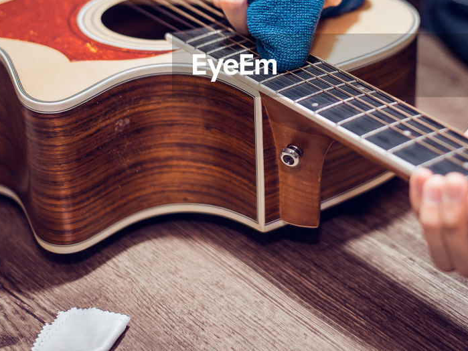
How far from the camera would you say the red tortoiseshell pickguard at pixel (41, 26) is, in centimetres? 77.8 centimetres
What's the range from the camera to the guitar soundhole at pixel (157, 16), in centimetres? 84.8 centimetres
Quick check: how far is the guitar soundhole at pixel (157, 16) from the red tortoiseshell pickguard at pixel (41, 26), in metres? 0.106 metres
